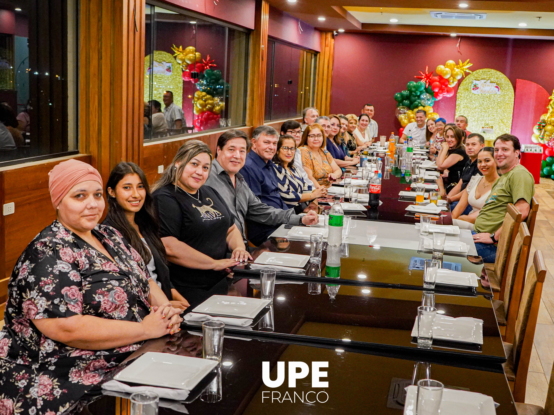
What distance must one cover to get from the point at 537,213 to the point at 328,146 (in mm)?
2809

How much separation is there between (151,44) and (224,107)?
2405mm

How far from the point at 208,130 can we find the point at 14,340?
589cm

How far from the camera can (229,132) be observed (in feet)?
11.9

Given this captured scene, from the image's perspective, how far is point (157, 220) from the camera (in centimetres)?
271

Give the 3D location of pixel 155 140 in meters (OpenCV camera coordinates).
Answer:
(-1.20, -0.66, 6.02)

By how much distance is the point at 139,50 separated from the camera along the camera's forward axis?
16.9ft

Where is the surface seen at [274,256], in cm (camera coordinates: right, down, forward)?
(-1, 23, 278)

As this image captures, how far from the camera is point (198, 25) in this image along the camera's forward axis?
6.86 m

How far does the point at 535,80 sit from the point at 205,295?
1246 cm

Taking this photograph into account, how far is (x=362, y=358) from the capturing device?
5.64ft

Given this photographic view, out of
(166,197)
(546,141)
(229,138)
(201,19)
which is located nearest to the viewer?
(166,197)

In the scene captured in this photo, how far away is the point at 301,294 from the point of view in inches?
89.2

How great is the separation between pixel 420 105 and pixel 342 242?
10.6 metres

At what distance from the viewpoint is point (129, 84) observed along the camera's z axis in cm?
502

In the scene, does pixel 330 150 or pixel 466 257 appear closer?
pixel 466 257

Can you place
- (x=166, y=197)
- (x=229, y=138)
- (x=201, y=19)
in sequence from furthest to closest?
(x=201, y=19), (x=229, y=138), (x=166, y=197)

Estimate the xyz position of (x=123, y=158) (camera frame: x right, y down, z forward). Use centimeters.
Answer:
(-127, -40, 501)

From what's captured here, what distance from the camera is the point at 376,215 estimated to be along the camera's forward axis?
3974mm

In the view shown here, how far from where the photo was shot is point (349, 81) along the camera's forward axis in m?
13.8

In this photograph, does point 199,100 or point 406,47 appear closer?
point 199,100

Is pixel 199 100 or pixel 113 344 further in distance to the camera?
pixel 199 100

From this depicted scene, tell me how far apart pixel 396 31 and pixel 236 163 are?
407 inches
